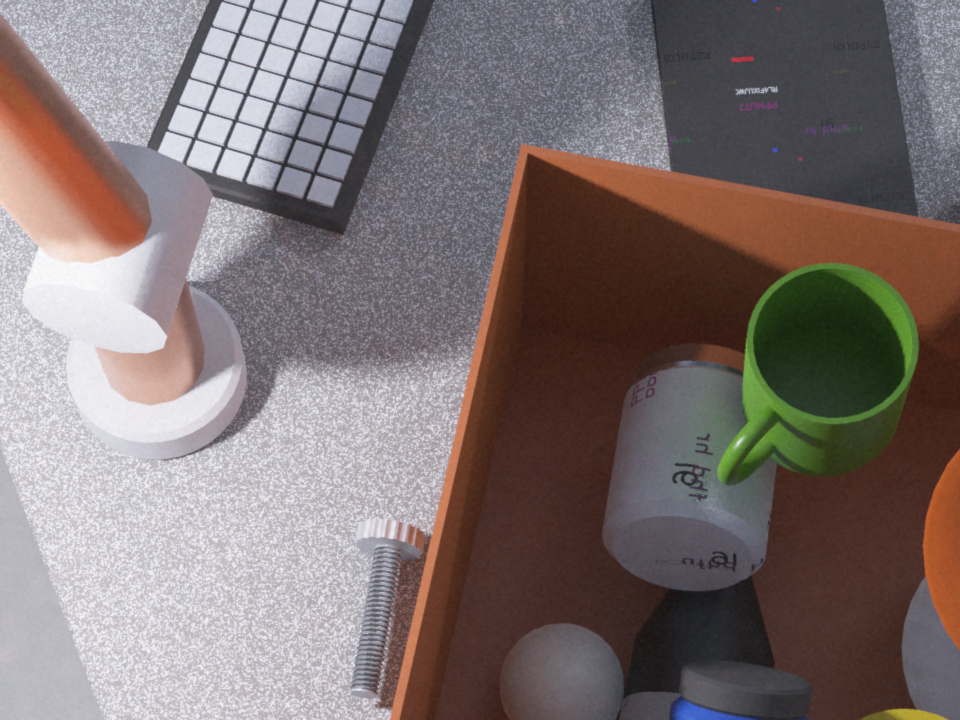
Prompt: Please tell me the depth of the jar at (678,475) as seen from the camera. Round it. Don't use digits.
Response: one hundred twenty-two centimetres

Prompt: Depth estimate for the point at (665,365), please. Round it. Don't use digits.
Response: one hundred twenty-eight centimetres

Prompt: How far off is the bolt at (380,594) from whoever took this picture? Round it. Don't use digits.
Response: one hundred thirty-three centimetres

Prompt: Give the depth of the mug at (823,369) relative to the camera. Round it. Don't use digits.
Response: one hundred twenty-five centimetres

